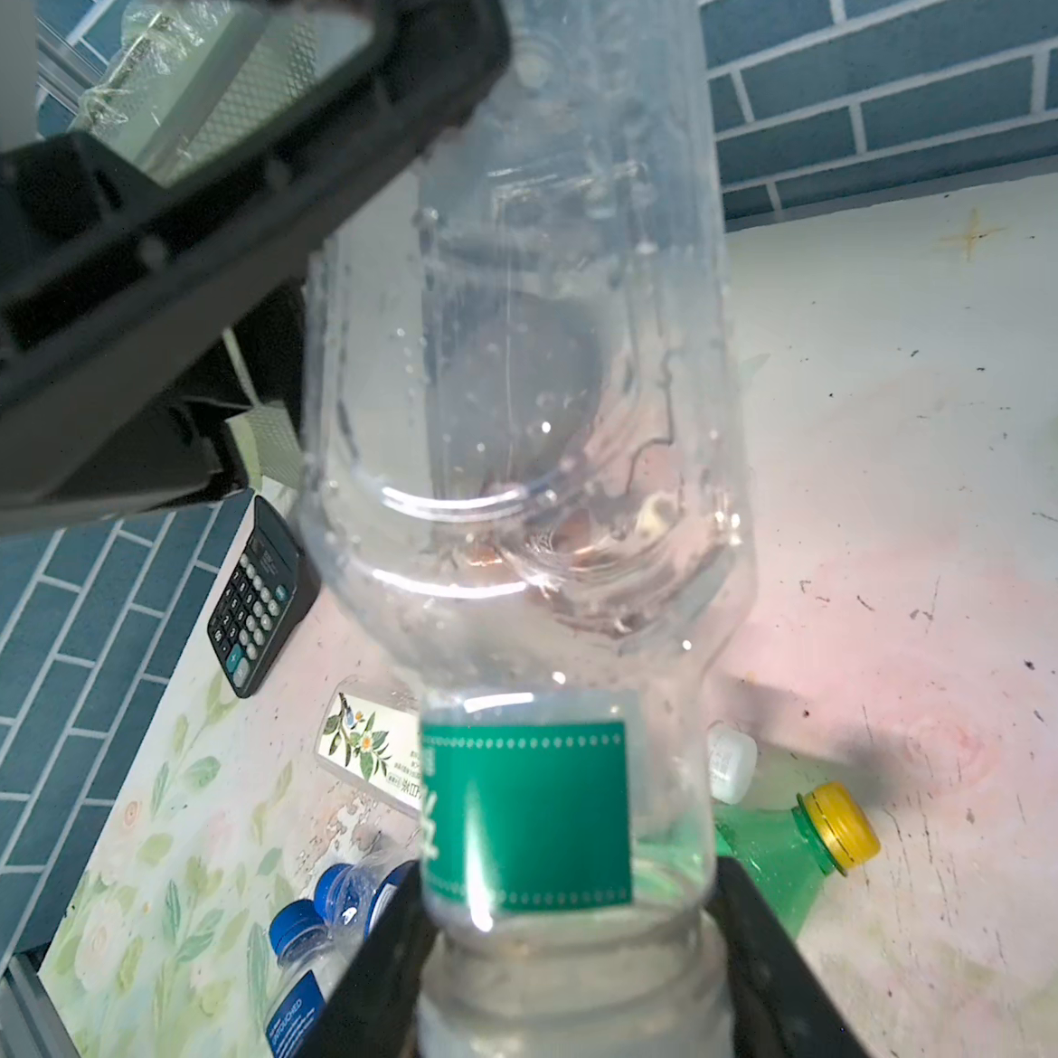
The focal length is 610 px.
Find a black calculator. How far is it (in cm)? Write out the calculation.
Pixel: (251, 594)
Edge pixels: (232, 689), (291, 531)
Size in pixels = sqrt((291 - 232)^2 + (689 - 531)^2) = 169 px
Physical size: about 14.3 cm
Depth = focal length * physical size / size in pixels = 610 * 14.3 / 169 = 51.6 cm
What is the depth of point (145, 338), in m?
0.07
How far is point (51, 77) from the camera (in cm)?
55.5
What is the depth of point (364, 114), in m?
0.07
